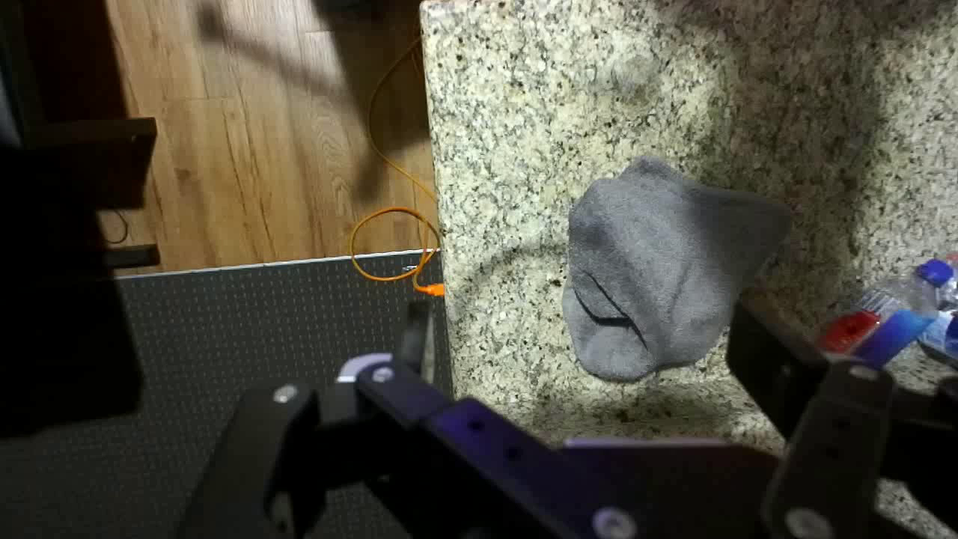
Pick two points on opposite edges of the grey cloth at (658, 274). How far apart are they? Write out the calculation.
Real size ≈ 24.9 cm
Edges: (621, 381), (692, 182)
Size in pixels = √((692 - 621)² + (381 - 182)²) = 211 px
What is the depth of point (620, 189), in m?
0.55
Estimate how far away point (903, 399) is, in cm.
11.5
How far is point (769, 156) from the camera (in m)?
0.65
